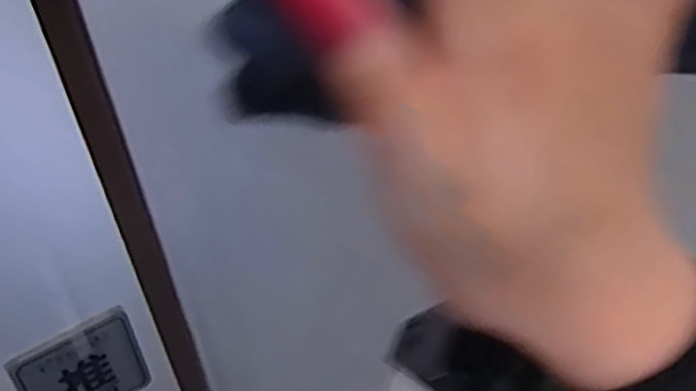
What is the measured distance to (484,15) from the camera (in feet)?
0.484

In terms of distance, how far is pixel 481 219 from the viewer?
159mm

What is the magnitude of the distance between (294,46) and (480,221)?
6.0cm

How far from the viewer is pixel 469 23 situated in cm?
14.8

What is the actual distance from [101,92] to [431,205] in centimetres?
10.1

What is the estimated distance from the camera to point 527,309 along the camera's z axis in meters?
0.172

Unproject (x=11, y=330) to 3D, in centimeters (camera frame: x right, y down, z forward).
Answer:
(-29.0, 11.6, 57.4)

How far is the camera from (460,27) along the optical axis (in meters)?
0.149

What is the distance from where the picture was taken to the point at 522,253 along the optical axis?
0.163m

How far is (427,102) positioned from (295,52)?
3.3 cm

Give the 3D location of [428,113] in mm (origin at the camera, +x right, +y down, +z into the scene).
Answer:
(18, -19, 153)

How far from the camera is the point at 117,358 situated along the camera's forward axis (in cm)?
58.8

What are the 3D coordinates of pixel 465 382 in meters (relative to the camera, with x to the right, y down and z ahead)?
(0.037, 0.059, 0.212)

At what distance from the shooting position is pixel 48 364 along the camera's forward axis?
1.780 feet

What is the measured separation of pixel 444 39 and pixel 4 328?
0.545 meters

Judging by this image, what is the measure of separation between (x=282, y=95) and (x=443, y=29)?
43 millimetres

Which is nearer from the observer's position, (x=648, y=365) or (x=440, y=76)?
(x=440, y=76)

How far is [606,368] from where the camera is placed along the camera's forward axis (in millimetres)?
174

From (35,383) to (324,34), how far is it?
502 mm
